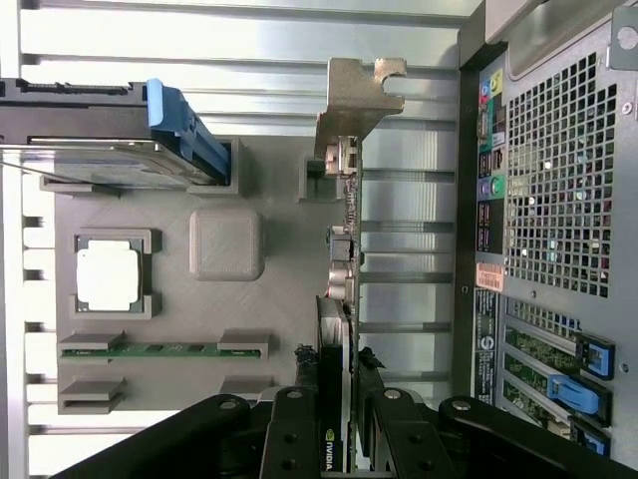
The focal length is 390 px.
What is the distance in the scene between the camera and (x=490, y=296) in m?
0.294

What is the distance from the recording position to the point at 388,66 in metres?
0.114

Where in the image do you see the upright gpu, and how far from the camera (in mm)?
[344,254], 152 mm

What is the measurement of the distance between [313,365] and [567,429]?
0.180m

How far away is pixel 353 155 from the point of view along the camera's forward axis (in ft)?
0.473

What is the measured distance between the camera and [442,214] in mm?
307

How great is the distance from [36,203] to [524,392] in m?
0.376

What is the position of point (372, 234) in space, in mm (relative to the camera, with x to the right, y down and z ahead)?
(42, -8, 306)

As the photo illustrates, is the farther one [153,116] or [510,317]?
[510,317]

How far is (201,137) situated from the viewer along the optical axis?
0.189 m

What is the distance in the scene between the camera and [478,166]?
287 mm

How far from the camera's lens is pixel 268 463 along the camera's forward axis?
75 mm

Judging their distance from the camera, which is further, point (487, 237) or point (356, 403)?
point (487, 237)

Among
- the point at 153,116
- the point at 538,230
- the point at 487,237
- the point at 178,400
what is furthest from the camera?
the point at 178,400

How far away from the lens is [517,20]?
0.727 feet

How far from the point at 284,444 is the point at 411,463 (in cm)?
2.6

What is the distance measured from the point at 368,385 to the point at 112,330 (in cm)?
23.8

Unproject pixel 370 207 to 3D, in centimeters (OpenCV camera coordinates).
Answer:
(4.0, -2.9, 30.5)
